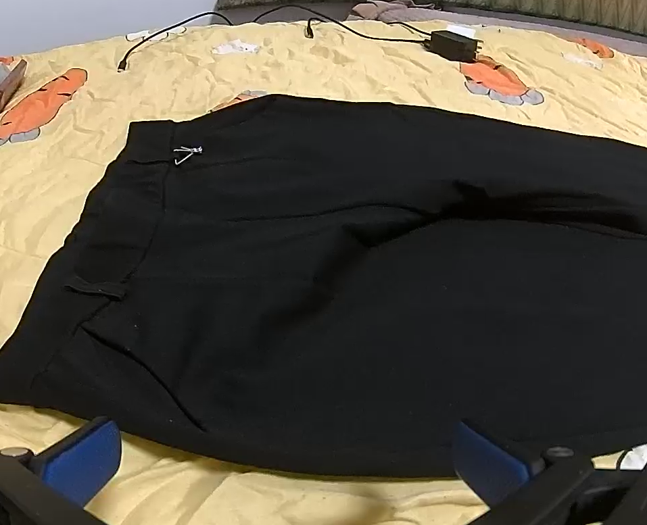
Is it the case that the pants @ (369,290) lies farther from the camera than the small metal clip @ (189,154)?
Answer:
no
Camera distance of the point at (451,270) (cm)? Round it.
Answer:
31 cm
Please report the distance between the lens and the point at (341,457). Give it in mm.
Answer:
206 mm
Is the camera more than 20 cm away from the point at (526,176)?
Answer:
yes
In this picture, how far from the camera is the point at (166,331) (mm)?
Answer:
262 mm
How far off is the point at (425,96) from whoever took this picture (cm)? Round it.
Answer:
55 cm
